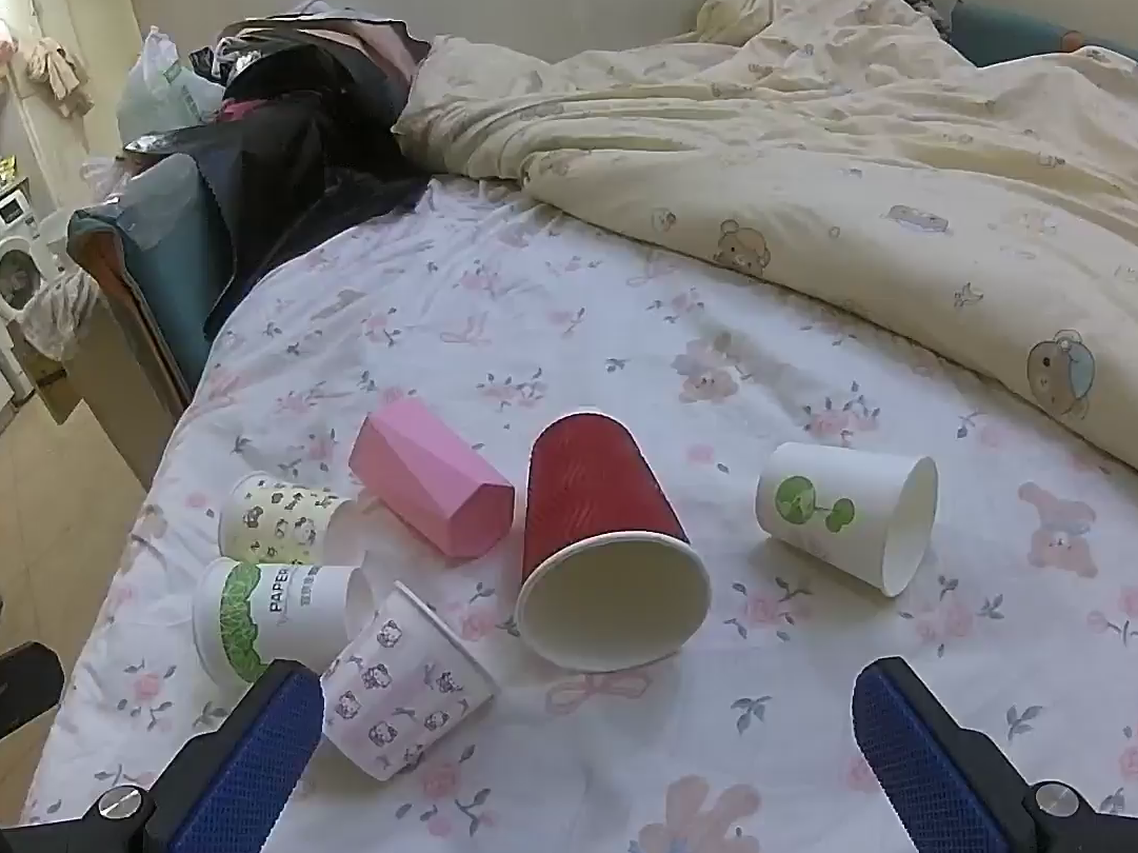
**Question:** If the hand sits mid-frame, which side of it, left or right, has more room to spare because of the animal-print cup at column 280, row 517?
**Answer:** right

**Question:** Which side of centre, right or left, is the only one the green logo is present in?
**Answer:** right

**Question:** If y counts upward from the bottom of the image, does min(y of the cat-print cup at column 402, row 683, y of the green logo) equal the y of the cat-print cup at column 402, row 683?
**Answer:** yes

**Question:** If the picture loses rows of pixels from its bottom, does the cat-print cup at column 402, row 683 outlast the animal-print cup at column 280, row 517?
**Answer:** no

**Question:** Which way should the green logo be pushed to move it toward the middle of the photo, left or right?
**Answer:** left

